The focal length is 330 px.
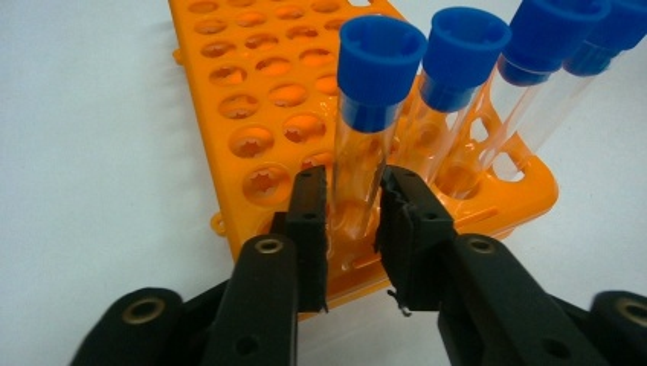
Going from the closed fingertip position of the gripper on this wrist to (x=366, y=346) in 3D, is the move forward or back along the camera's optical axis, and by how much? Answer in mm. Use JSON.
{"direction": "forward", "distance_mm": 23}

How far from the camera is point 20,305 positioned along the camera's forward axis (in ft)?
0.473

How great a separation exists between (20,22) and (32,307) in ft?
0.815

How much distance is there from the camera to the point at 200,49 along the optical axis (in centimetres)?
17.1

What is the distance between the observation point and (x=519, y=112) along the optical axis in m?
0.091

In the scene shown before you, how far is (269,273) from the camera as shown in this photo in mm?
63

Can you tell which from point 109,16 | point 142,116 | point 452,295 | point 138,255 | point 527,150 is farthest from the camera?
point 109,16

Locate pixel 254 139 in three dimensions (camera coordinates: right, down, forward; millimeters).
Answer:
(-29, -19, 139)

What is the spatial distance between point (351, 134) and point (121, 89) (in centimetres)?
22.2

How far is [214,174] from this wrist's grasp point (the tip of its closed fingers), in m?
0.055

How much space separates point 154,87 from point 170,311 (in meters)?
0.209

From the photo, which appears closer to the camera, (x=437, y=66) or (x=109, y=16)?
(x=437, y=66)

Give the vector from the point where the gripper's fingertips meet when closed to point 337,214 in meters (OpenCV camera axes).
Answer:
(-0.006, 0.001, -0.023)

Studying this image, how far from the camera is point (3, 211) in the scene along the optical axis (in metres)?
0.170

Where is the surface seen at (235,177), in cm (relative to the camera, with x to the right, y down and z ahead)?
(-3.3, -0.2, 12.5)

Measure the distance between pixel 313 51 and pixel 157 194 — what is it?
0.113 m

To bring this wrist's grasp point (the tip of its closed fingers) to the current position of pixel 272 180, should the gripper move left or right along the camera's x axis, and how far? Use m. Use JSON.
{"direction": "left", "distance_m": 0.029}

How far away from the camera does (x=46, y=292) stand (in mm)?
148

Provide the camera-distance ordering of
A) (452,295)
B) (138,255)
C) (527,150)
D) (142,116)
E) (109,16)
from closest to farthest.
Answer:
(452,295) < (527,150) < (138,255) < (142,116) < (109,16)

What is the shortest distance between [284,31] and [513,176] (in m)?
0.137

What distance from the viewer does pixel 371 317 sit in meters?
0.143

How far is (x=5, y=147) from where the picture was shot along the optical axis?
19.3 cm

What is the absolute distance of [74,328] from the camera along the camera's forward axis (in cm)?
13.9

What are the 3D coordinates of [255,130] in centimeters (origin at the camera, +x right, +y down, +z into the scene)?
(-2.9, -2.3, 14.1)

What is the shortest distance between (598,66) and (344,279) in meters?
0.090

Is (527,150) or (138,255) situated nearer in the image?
(527,150)
